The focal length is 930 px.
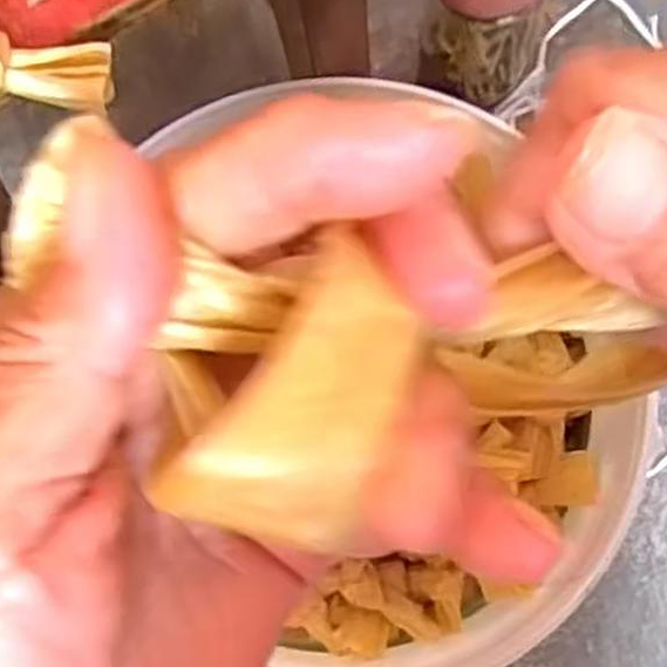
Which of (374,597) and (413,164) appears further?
(374,597)

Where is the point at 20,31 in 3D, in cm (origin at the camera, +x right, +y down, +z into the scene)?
(-6.8, -6.5, 20.6)

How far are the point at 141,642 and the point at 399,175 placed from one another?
0.085m

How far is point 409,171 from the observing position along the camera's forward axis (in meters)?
0.127

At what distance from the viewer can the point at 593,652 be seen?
23.78 inches

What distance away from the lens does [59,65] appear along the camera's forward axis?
0.656 ft

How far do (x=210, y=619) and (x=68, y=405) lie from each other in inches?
2.08

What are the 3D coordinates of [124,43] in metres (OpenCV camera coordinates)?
(-0.143, -0.194, 0.647)

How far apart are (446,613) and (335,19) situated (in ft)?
0.851

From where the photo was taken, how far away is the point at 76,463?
128 mm

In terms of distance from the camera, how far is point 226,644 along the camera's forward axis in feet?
0.509

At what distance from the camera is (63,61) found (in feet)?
0.657

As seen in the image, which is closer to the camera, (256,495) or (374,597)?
(256,495)

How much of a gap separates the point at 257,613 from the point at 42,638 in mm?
47

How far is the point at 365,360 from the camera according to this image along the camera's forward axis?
0.421 feet

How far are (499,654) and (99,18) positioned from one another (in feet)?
0.957

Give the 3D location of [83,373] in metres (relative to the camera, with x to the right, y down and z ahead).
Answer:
(-0.034, 0.005, 0.124)

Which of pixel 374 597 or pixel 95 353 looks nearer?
pixel 95 353

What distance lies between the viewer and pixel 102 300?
123mm

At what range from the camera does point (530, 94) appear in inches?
25.15

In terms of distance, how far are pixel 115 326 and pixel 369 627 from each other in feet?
1.064
